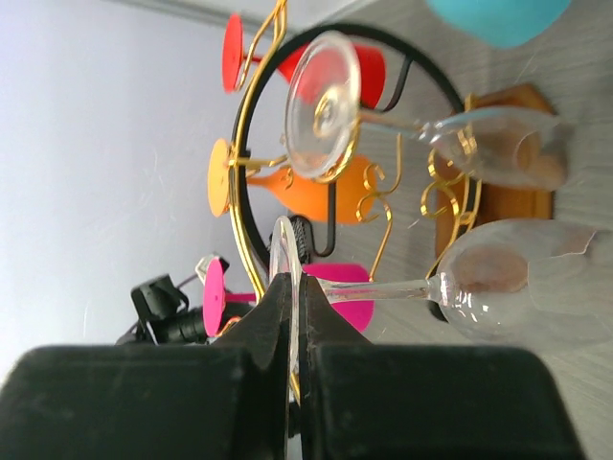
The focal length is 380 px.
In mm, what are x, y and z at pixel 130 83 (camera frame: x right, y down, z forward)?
(-346, -305, 757)

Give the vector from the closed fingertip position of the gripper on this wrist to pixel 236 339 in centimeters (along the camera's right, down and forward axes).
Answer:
(-1.2, 0.5, -6.9)

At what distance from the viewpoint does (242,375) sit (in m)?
0.037

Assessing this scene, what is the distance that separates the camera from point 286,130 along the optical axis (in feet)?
0.729

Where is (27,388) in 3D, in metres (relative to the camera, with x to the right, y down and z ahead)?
(-0.024, 0.013, 0.032)

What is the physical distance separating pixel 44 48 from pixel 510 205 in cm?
81.3

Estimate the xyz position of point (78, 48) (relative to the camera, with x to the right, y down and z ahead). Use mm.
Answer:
(-424, -353, 706)

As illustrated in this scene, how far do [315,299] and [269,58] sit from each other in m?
0.243

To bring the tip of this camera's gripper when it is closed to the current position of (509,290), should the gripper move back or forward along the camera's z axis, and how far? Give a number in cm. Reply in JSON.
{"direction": "forward", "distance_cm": 2.0}

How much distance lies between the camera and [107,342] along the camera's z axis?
0.860m

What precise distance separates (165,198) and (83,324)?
33.2 cm

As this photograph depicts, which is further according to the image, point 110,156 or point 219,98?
point 219,98

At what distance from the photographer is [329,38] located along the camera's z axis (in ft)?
0.607

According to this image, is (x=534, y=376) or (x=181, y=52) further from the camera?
(x=181, y=52)

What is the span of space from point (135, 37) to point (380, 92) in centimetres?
56.4

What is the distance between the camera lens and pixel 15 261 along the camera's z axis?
0.746m

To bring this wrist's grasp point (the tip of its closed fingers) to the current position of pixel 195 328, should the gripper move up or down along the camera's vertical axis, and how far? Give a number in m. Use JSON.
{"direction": "down", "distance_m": 0.135}

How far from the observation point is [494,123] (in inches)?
9.05

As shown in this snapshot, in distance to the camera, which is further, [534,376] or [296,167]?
[296,167]

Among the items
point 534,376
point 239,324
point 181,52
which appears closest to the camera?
point 534,376

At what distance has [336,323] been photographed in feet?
0.299

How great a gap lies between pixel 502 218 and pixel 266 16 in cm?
65.1

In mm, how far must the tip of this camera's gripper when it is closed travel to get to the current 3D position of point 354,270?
263

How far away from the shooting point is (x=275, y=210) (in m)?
0.960

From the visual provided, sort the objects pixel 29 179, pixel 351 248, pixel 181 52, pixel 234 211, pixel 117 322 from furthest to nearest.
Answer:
pixel 117 322 → pixel 181 52 → pixel 29 179 → pixel 351 248 → pixel 234 211

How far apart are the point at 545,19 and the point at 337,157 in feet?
0.642

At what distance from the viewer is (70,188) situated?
0.756 meters
